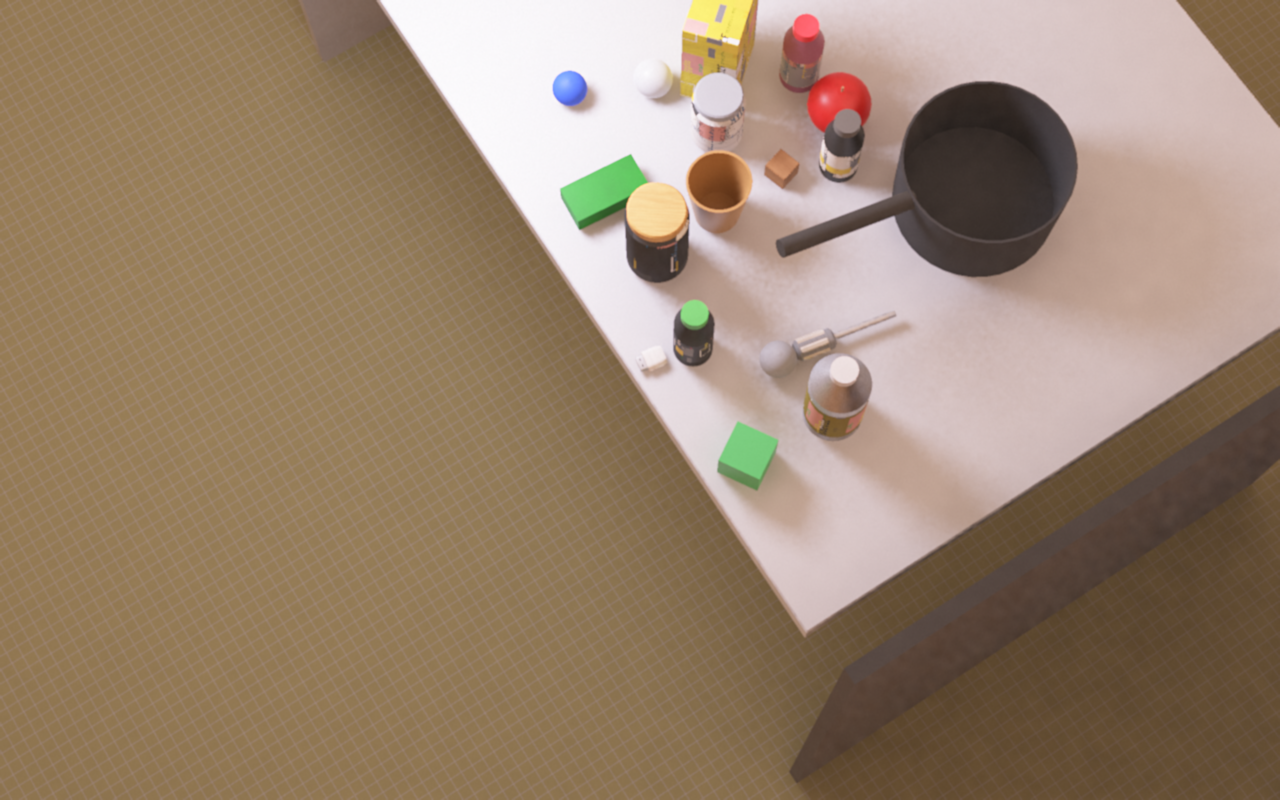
The range from the camera to the bottle at 693,334 is 2.20 m.
From the lens, pixel 631,218 is about 2.20 m away.
The distance between the lens and the ball at 569,88 is 2.36 m.
By my estimate, the jar at 657,232 is 2.20 m from the camera.
Measured point to point, the bottle at 693,334 and pixel 108,311 are 1.30 m apart.
The photo places pixel 917,331 at a depth of 2.30 m.
Pixel 1176,381 lies at roughly 2.28 m from the camera.
